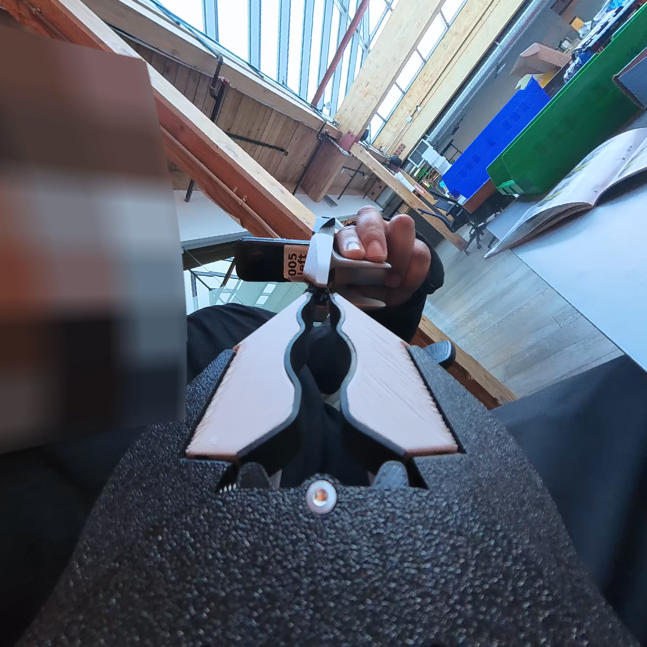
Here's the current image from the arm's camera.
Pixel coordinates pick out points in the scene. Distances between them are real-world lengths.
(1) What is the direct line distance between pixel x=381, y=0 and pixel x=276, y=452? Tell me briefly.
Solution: About 7.442m apart.
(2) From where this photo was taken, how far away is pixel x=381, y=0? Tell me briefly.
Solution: Around 4.755m.
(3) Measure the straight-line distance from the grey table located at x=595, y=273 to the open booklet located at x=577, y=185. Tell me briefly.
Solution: Straight line: 0.190m.
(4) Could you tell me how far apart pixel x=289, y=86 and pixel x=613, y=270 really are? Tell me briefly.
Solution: roughly 6.138m
